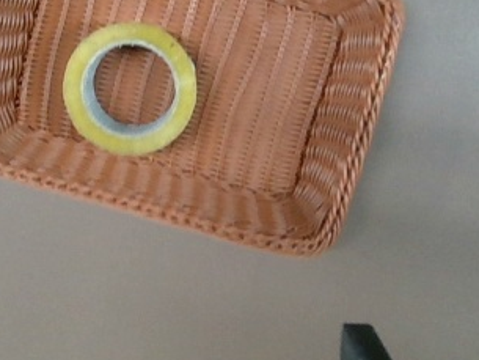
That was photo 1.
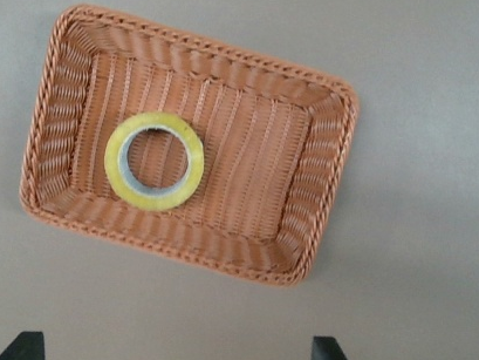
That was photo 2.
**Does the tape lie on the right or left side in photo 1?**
left

